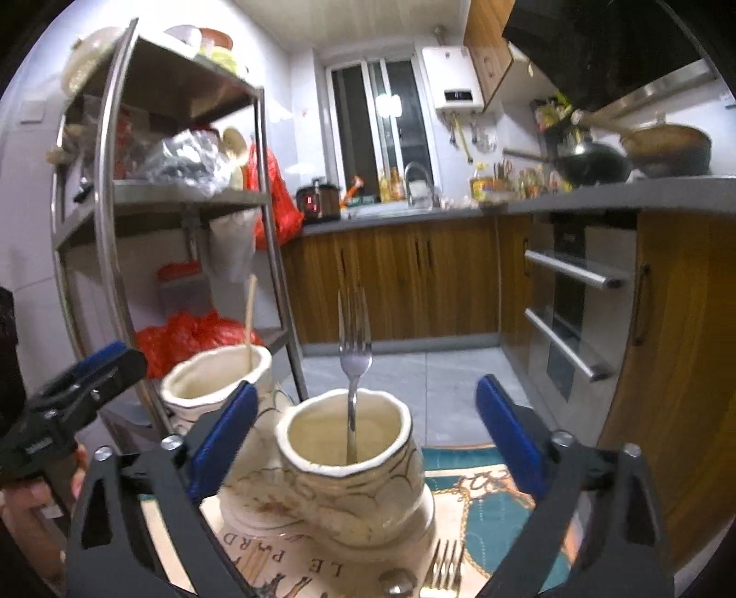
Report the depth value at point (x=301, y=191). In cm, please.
157.6cm
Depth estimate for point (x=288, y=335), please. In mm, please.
869mm
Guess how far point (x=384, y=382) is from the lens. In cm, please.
136.9cm
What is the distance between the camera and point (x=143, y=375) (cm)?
11.8cm
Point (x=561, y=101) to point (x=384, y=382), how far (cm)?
176.6cm
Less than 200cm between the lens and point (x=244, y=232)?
yes
